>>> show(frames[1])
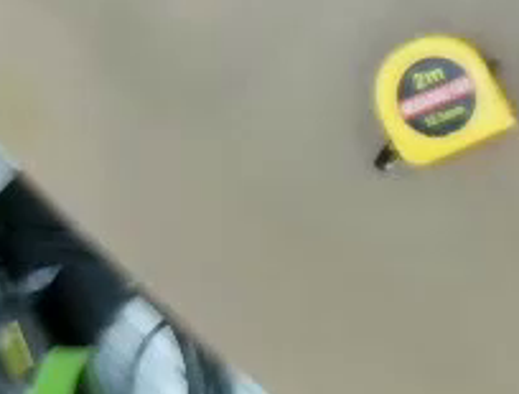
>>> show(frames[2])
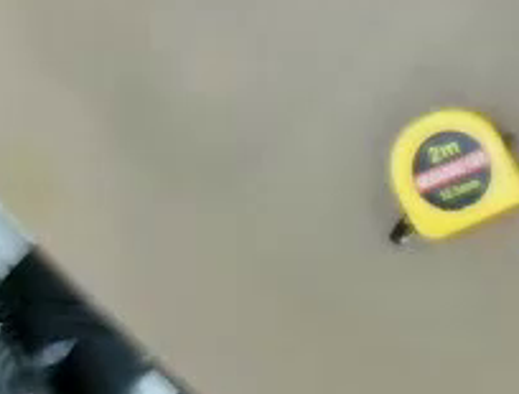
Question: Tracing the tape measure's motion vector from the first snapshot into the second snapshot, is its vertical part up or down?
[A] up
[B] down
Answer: B

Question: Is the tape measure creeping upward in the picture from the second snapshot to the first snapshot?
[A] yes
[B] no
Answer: A

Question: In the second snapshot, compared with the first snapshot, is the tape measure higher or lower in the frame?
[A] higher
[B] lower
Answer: B

